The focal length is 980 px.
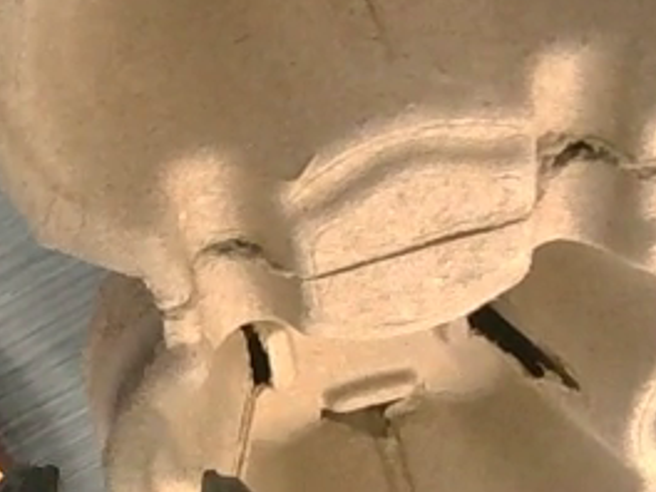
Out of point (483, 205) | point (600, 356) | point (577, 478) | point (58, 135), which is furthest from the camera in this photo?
point (577, 478)

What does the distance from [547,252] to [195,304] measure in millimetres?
69

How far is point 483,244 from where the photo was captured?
136 millimetres

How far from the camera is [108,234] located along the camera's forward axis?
0.117m

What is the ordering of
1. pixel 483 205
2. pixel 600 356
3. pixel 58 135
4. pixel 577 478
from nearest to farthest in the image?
pixel 58 135 → pixel 483 205 → pixel 600 356 → pixel 577 478

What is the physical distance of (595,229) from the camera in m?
0.149

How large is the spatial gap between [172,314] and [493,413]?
0.332 feet

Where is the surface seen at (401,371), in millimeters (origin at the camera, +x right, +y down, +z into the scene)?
(15, 27, 210)

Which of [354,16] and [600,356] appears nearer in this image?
[354,16]

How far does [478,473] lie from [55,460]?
11.0cm

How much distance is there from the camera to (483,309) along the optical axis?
0.656ft

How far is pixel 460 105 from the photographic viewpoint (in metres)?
0.126

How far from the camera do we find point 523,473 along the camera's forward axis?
0.205m

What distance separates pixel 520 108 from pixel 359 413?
10.1cm

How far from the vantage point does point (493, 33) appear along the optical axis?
13.3 centimetres

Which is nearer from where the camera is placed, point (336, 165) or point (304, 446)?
point (336, 165)

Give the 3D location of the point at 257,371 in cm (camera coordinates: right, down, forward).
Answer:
(-1.4, 2.5, 19.4)

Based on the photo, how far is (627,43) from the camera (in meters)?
0.130

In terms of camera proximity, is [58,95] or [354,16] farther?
[354,16]

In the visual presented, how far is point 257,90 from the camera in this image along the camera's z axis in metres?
0.128

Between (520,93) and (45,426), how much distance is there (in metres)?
0.156

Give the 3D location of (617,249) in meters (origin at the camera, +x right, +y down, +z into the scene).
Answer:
(0.040, 0.001, 0.149)
